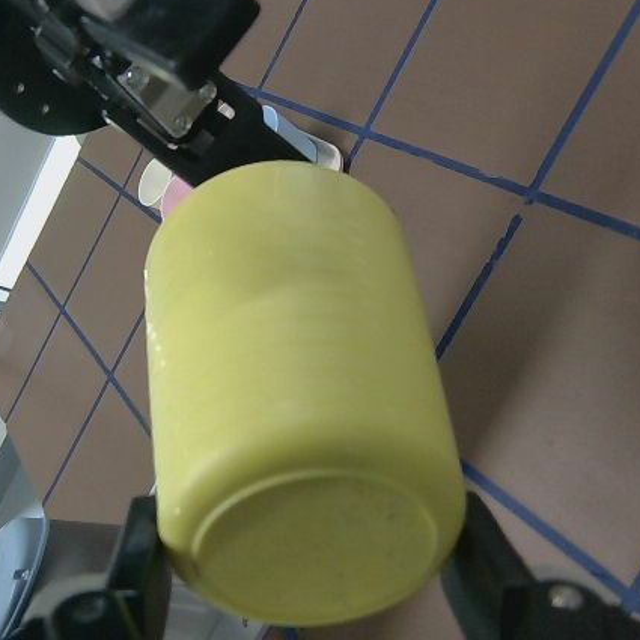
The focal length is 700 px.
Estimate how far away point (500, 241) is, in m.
0.647
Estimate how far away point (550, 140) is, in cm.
63.9
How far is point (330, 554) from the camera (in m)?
0.131
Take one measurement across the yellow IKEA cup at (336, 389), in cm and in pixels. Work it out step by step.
Actual span: about 6.0 cm
Opposite edges: (150, 402), (440, 383)
Apparent span = sqrt((440 - 150)^2 + (402 - 383)^2) = 291 px
